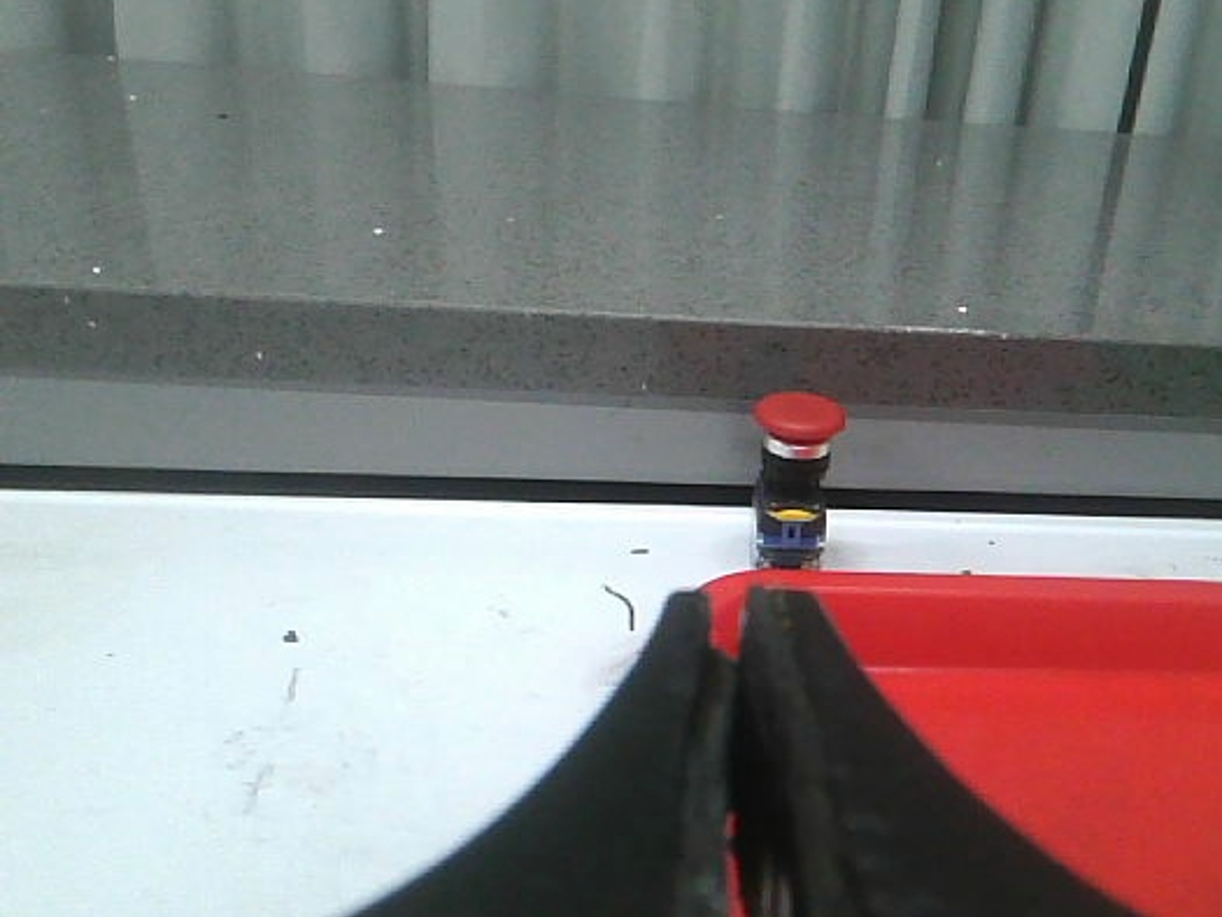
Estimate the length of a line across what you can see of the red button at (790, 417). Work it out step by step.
Actual size ≈ 3.8 cm
Opposite edges: (755, 417), (846, 417)
Size in the image = 846 - 755 = 91 px
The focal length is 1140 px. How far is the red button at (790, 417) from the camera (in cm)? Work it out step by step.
Depth = focal length × actual size / size in the image = 1140 × 3.8 / 91 = 47.6 cm
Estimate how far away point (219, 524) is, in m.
0.500
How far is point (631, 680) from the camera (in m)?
0.098
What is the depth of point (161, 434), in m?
0.522
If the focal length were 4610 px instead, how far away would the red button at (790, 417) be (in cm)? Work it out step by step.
Depth = focal length × actual size / size in the image = 4610 × 3.8 / 91 = 192.5 cm
